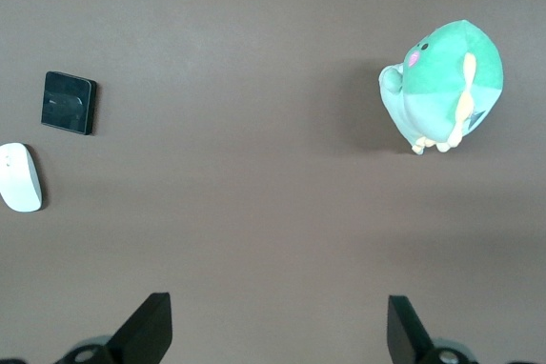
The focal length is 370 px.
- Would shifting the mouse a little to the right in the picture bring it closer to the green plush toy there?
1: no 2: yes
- 2
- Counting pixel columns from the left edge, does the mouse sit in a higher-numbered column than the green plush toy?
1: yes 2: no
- 2
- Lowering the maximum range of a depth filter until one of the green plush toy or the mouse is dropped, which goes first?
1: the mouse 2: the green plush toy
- 1
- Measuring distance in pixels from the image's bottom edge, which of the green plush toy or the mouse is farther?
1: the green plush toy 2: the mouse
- 1
